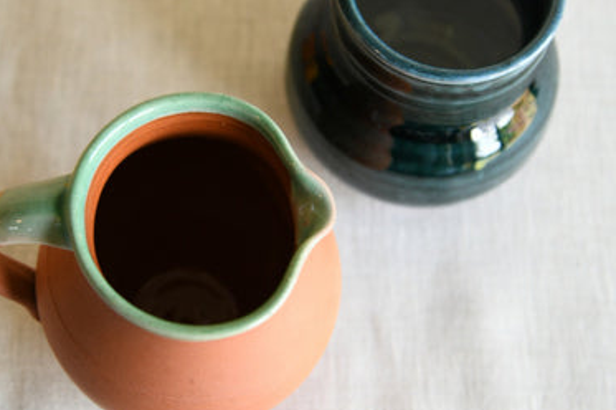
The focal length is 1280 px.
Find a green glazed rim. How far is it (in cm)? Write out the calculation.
Position in the image: (184, 103)
Opposite edges: (65, 202), (332, 212)
Apparent size = √((332 − 65)² + (212 − 202)²) = 267 px
Real size ≈ 7.7 cm
Distance from the camera = focal length × real size ÷ apparent size = 1280 × 7.7 ÷ 267 = 36.9 cm
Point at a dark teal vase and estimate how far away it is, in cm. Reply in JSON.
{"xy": [426, 96], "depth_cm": 40.3}
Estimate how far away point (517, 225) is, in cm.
47.3
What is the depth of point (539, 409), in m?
0.451
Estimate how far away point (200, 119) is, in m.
0.384
